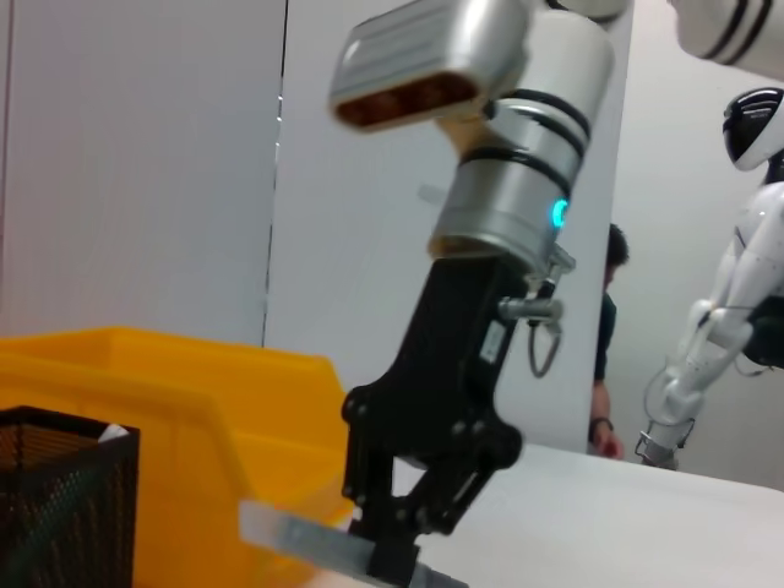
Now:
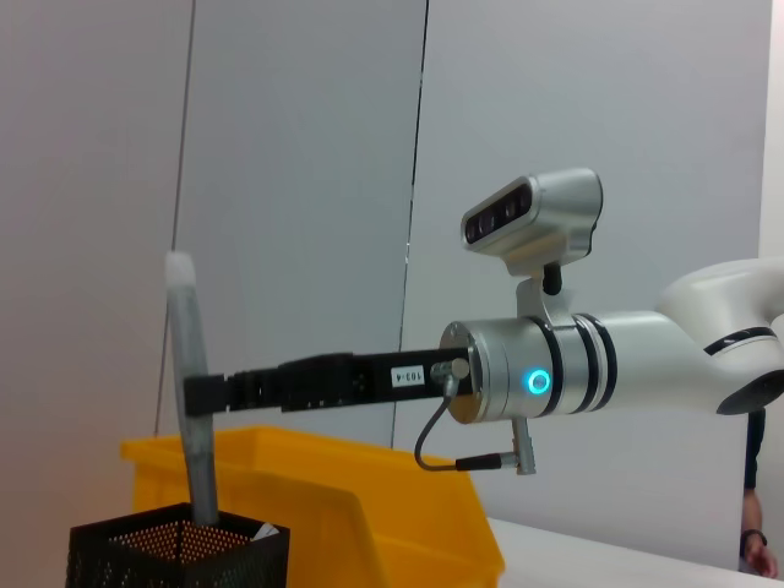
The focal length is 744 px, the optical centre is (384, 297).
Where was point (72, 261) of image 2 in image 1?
out of view
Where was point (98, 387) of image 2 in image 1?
out of view
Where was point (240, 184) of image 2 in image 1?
[84, 59]
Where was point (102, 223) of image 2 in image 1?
out of view
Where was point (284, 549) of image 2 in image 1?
[135, 449]
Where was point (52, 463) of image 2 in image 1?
out of view
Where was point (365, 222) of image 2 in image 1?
[230, 111]
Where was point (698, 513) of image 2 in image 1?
[551, 402]
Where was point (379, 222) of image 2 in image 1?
[245, 112]
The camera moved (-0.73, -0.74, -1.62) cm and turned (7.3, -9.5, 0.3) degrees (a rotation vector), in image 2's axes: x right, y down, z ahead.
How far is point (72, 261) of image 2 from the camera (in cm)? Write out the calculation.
Same point in image 1: out of view, so can't triangulate
Estimated depth ≈ 52.8 cm
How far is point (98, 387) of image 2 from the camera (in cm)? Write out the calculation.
Same point in image 1: out of view, so can't triangulate
Estimated depth ≈ 55.2 cm
